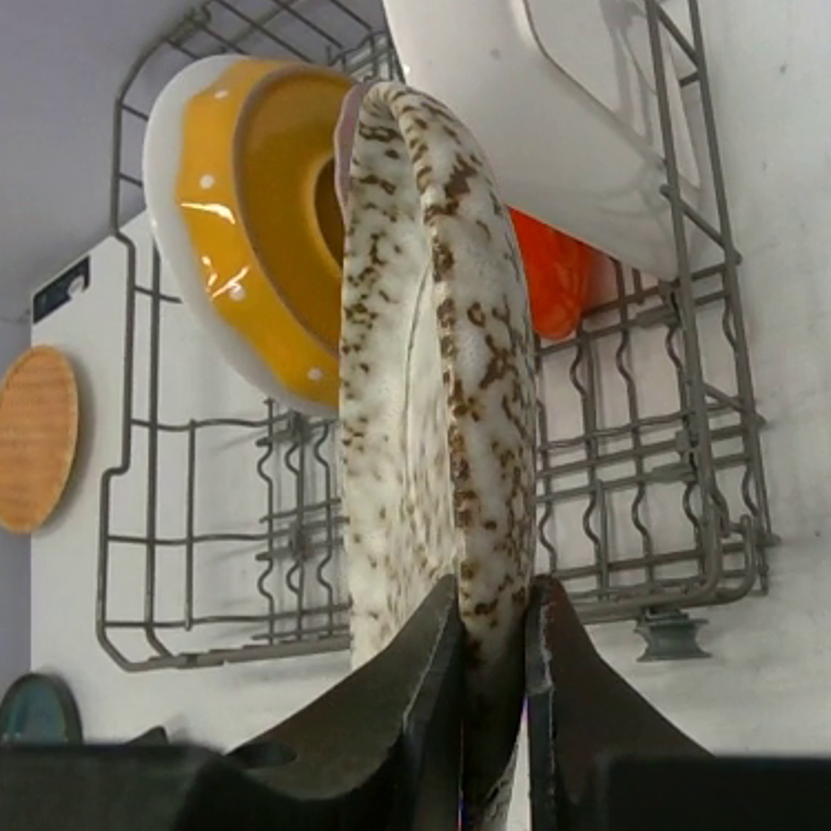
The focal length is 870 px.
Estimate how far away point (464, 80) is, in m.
0.244
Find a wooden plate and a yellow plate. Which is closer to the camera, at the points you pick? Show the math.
Wooden plate: pixel (34, 422), depth: about 82.9 cm
Yellow plate: pixel (240, 191), depth: about 38.5 cm
Comparison: 38.5 < 82.9
Closer: yellow plate
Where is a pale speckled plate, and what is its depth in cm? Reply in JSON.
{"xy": [446, 335], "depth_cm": 11.8}
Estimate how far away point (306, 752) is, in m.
0.075
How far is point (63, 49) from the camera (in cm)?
60.7
